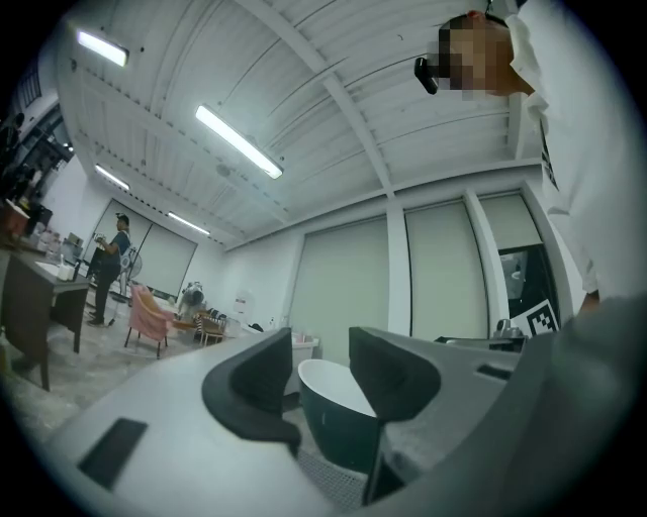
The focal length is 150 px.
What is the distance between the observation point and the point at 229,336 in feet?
7.822

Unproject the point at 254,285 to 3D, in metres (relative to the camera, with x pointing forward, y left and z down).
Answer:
(3.098, 1.463, 0.637)

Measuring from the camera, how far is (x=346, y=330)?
5.766 feet

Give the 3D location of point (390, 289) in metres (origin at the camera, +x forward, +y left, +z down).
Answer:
(1.563, -0.744, 0.367)

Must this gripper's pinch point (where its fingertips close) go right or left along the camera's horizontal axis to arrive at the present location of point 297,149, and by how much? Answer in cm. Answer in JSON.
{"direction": "left", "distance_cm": 32.1}

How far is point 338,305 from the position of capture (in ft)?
6.470

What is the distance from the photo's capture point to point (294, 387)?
4.730 feet

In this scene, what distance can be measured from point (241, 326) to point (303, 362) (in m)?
1.223

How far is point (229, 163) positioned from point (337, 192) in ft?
5.716

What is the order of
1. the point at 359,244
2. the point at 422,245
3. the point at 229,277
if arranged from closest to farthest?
the point at 422,245 → the point at 359,244 → the point at 229,277

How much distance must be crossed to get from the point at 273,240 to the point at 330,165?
2174mm

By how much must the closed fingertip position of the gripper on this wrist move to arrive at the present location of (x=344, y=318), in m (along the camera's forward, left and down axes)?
(1.736, -0.269, 0.746)

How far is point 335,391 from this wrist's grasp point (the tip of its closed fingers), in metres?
1.491

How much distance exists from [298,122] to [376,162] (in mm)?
987

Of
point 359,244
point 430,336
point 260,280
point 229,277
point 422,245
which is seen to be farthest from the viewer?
point 229,277

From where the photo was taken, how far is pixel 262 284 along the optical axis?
2929 mm

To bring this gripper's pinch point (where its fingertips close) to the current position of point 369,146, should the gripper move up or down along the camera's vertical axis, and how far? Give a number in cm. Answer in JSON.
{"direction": "up", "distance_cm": 122.9}

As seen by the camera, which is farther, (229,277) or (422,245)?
(229,277)

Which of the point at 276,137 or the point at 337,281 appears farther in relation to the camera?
the point at 337,281

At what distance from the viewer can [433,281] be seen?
1479 millimetres

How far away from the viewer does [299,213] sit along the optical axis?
290.6cm

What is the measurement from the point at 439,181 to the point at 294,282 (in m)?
2.694

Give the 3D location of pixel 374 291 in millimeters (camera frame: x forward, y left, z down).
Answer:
(1792, -639, 437)

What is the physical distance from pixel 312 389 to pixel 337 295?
130.4 cm

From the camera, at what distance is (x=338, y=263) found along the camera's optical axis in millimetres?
2289

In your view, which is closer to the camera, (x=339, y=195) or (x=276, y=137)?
(x=276, y=137)

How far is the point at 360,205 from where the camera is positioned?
230.8cm
